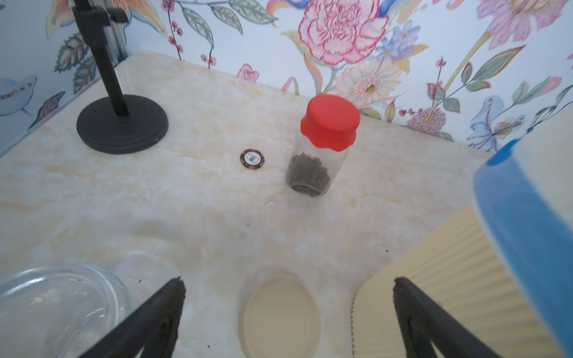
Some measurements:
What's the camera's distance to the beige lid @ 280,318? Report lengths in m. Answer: 0.237 metres or so.
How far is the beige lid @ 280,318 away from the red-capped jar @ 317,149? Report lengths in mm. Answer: 181 millimetres or so.
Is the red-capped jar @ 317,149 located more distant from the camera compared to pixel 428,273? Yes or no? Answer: Yes
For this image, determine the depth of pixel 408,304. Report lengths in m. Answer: I'd estimate 0.086 metres.
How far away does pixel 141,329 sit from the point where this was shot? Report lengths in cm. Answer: Somewhere near 7.1 centimetres.
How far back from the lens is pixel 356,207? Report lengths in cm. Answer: The camera is 34.9 centimetres from pixel 356,207.
